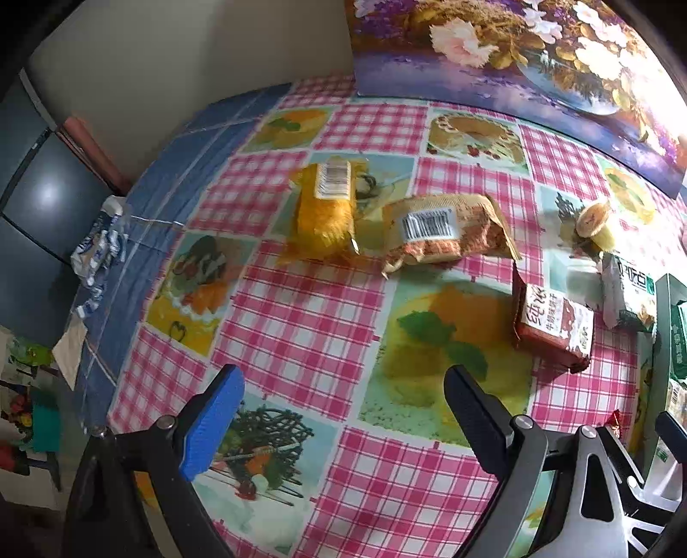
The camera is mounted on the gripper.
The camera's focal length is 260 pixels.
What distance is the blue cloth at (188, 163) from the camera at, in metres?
0.340 m

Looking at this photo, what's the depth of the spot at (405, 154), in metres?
0.235 m

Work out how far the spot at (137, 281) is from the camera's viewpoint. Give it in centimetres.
25.9 cm

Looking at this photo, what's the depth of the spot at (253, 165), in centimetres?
28.4 cm

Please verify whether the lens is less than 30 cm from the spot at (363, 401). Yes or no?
yes

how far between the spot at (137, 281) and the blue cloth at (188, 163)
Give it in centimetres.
21.5 cm

